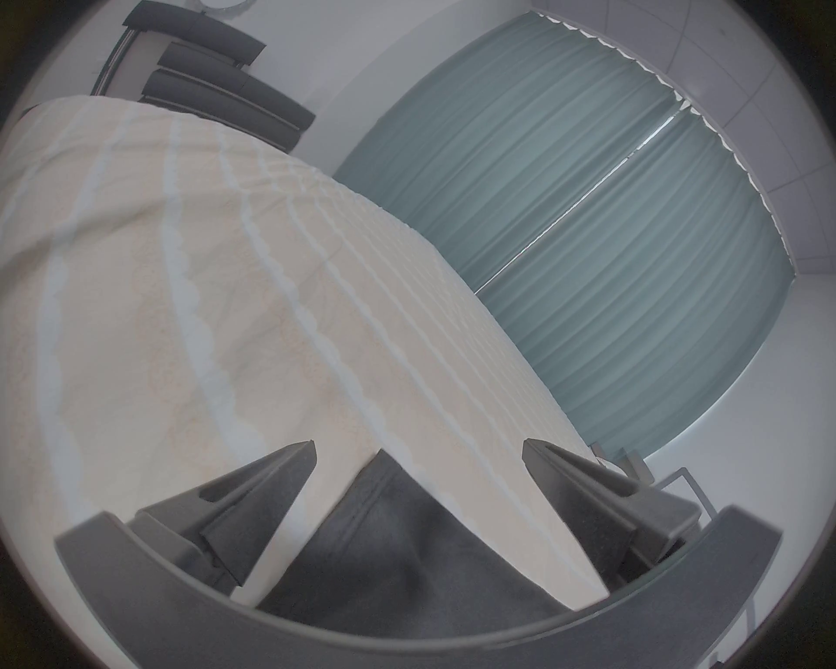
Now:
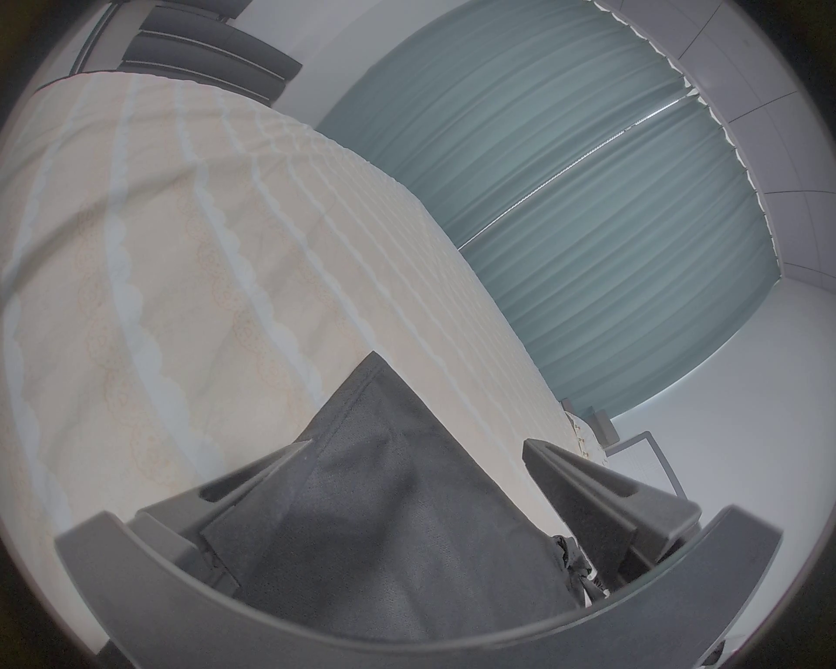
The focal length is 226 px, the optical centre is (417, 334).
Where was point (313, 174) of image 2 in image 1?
[317, 215]
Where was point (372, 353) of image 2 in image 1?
[381, 453]
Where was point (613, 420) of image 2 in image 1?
[646, 459]
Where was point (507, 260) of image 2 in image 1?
[525, 302]
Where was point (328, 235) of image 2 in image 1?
[328, 285]
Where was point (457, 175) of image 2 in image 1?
[470, 219]
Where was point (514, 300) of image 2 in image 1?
[536, 342]
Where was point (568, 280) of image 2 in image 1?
[590, 317]
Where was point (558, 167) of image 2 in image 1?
[569, 202]
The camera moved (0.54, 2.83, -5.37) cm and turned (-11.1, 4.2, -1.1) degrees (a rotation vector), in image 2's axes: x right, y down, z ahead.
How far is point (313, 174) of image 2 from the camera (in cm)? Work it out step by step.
Same point in image 1: (317, 215)
Lens distortion: too large to triangulate
Estimated depth ≈ 28.7 cm
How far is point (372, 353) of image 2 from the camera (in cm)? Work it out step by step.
Same point in image 1: (381, 453)
Lens distortion: too large to triangulate
Estimated depth ≈ 18.7 cm
